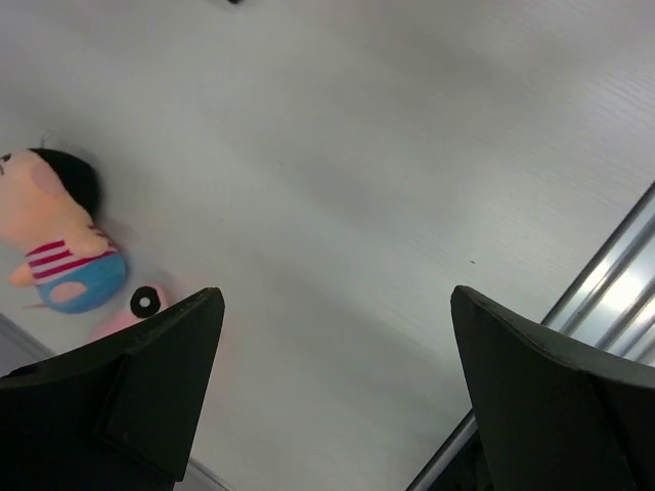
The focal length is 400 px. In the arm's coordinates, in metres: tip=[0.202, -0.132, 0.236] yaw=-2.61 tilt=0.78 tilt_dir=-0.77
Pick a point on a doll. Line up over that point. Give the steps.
Doll: pixel (74, 265)
Where the gripper would land: (401, 237)
Gap right in the image ≈ -0.295 m
Gap up in the image ≈ -0.026 m
Image right, in the arm's axes = (cos(yaw), sin(yaw)) = (cos(-2.61), sin(-2.61)) = (-0.862, -0.507)
Image up, in the arm's axes = (-sin(yaw), cos(yaw)) = (0.507, -0.862)
Move = gap right * image right + gap up * image up = -0.295 * (-0.862, -0.507) + (-0.026) * (0.507, -0.862) = (0.241, 0.172) m
Target = tip + move = (0.202, -0.132) + (0.241, 0.172) = (0.443, 0.040) m
Distance to move = sqrt(0.241^2 + 0.172^2) = 0.296 m
Lined up before the move (within 0.02 m)? 0.296 >= 0.02, so no
